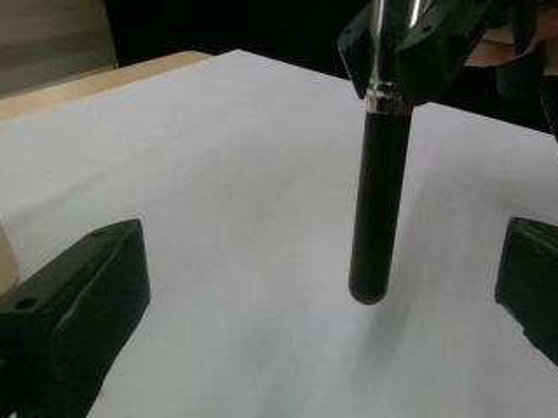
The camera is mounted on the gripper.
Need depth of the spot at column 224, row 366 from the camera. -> 18.6 centimetres
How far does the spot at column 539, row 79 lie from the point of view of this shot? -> 20.5 centimetres
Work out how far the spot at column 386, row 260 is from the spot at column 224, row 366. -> 9.7 centimetres
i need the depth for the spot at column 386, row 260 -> 14.9 centimetres
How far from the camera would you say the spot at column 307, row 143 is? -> 38.2 centimetres
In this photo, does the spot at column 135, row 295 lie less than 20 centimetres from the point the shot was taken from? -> yes
